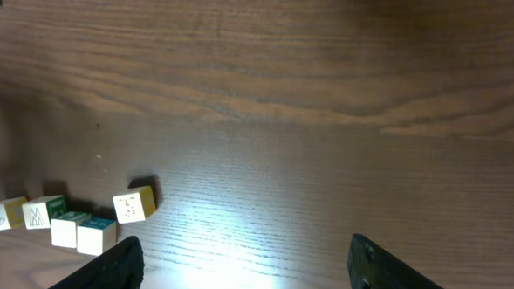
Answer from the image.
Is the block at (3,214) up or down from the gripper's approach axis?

down

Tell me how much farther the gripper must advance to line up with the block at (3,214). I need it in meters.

0.186 meters

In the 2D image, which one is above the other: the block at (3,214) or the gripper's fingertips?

the block at (3,214)

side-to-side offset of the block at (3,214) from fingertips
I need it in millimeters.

left: 268 millimeters

